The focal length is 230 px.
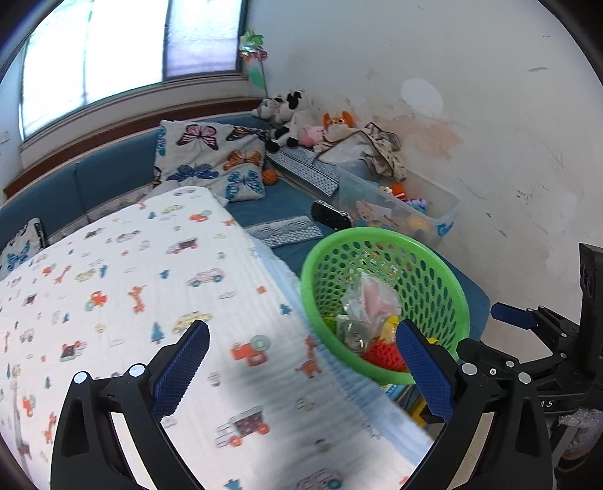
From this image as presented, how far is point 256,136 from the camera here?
44.23 inches

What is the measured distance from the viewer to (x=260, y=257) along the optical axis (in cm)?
34.0

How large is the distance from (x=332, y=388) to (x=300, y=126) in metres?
1.213

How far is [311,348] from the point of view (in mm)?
238

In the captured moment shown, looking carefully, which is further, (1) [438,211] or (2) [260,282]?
(1) [438,211]

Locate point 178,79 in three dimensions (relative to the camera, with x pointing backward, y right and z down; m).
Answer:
(-1.226, -0.961, -1.386)

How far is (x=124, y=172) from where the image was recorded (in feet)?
2.812

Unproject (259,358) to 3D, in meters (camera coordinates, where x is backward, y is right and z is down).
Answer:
(-0.224, -0.043, 0.106)

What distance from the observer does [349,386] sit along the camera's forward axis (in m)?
0.207

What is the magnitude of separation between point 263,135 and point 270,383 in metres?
1.257

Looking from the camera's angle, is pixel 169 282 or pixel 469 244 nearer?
pixel 169 282

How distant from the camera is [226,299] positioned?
277 mm

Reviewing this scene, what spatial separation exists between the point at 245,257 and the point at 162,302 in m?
0.138

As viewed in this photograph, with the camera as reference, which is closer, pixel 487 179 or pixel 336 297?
pixel 336 297

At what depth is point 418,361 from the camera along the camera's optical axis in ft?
0.269

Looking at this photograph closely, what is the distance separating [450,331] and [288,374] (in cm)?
26.1

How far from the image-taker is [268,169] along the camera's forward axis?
1201 millimetres

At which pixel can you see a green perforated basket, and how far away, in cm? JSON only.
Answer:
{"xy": [445, 271], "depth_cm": 34.6}

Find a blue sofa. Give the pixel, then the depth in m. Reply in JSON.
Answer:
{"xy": [113, 173], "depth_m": 0.823}
